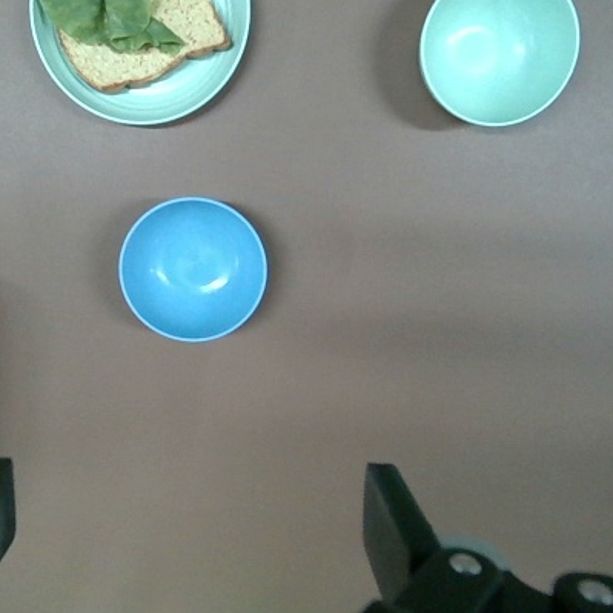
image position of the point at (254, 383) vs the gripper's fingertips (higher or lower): higher
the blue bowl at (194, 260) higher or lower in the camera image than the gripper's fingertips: higher
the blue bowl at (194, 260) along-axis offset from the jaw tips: 0.434 meters
